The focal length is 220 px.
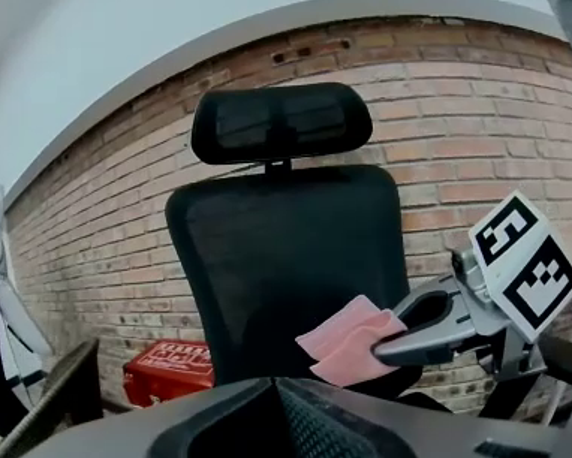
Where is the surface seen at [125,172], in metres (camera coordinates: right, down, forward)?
(-0.619, -0.240, 0.765)

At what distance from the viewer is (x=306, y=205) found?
50.5cm

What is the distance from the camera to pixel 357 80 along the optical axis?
590mm

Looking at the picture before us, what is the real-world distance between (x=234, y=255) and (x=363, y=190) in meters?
0.335

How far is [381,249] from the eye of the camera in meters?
0.495

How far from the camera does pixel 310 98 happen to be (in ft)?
1.566

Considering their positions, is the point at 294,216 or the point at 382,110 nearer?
the point at 294,216

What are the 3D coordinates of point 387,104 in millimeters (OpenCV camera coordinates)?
(277, -349, 576)

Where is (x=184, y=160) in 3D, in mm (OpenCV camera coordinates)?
(-328, -233, 704)

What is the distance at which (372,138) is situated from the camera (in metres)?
0.587

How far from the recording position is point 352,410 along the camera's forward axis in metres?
0.065

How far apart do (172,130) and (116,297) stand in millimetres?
722

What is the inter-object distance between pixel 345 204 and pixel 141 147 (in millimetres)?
751

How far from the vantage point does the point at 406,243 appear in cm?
57.3

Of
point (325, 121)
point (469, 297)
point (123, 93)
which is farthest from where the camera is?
point (123, 93)

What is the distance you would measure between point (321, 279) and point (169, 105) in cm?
77.4

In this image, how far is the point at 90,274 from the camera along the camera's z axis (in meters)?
0.830

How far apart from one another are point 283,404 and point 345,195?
19.26 inches

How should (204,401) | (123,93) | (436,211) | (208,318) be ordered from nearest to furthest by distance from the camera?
1. (204,401)
2. (208,318)
3. (436,211)
4. (123,93)

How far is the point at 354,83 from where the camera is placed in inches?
23.32

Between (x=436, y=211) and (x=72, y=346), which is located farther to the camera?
(x=72, y=346)

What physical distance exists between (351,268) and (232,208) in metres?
0.283

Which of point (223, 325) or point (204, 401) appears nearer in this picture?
point (204, 401)
